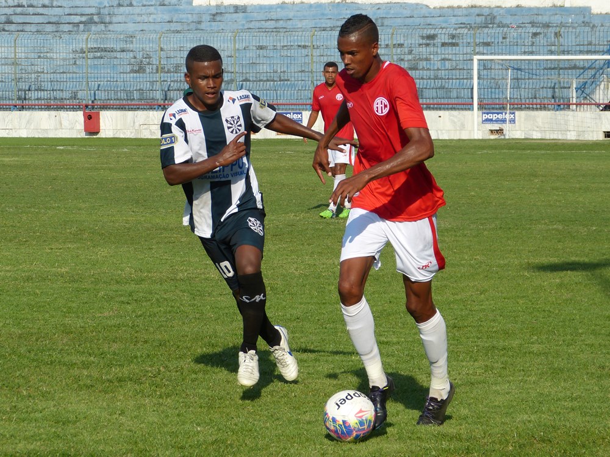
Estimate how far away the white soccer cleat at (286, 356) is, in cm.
1360.0
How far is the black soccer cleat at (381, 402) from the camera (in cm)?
1195.0
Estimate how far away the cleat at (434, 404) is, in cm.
1208.0
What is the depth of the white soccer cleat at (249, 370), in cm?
1295.0
